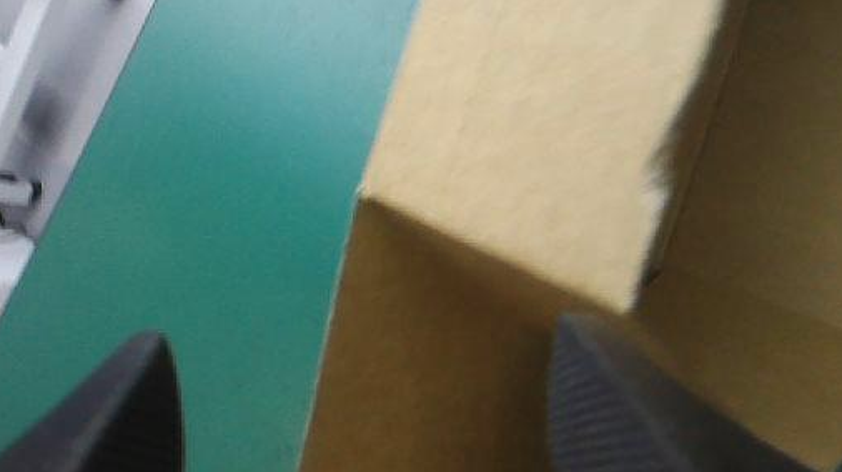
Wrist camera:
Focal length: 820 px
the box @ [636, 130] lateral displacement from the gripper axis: Right 7.7 cm.
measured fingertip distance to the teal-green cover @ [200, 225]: 42.0 cm.
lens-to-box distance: 22.4 cm.
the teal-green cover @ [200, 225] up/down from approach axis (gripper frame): Down 14.9 cm.
